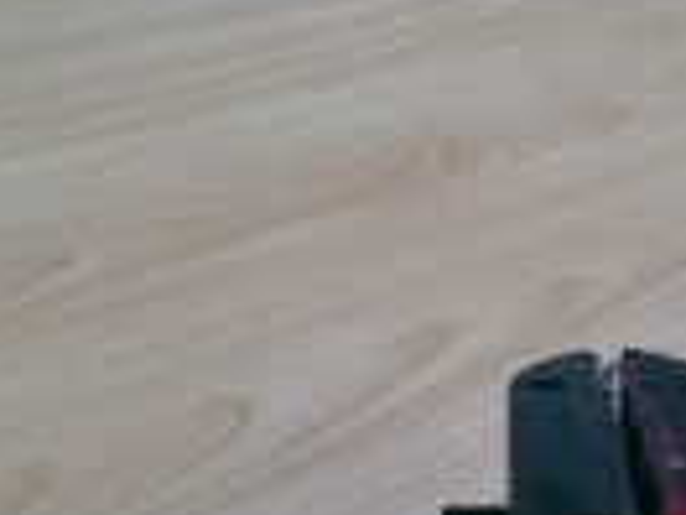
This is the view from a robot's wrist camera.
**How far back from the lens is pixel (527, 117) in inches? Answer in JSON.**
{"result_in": 12.9}

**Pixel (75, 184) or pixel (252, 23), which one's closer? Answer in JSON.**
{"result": "pixel (75, 184)"}

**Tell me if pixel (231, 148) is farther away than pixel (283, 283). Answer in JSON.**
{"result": true}

